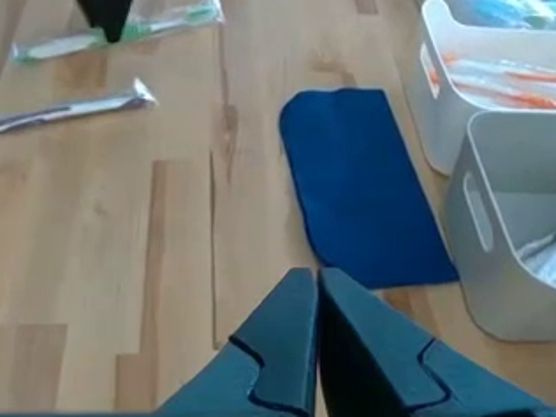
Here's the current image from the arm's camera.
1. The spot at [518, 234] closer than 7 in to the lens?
no
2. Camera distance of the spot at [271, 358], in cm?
7.0
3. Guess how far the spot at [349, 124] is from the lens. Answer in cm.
47.8
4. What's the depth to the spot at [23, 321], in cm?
34.4
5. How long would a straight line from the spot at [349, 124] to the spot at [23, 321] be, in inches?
11.3
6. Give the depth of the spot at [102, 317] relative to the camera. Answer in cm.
35.1
